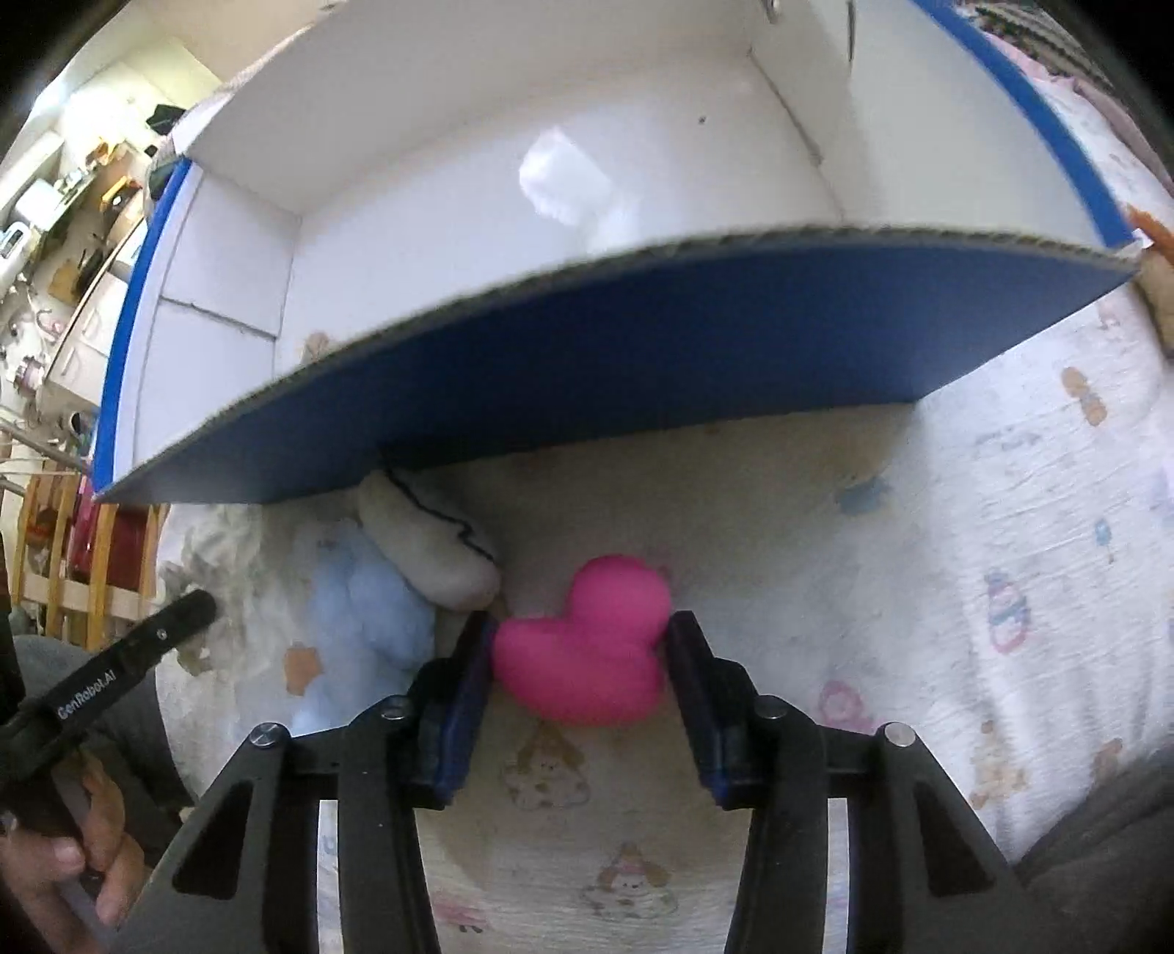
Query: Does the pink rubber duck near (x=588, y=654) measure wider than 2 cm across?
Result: Yes
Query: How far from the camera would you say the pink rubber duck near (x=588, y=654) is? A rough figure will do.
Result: 11 cm
